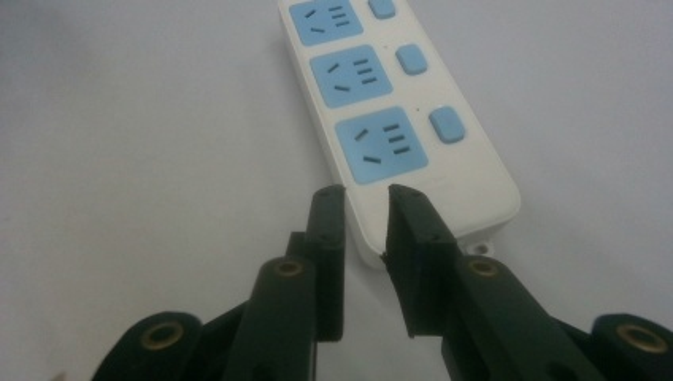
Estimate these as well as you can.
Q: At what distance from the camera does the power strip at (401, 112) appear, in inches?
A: 6.4
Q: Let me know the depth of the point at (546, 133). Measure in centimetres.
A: 19.2
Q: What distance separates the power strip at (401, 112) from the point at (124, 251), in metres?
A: 0.150
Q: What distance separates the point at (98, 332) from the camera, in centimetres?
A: 15.2
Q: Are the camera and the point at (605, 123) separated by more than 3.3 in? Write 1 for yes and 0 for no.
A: 1
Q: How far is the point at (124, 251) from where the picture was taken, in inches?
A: 6.6
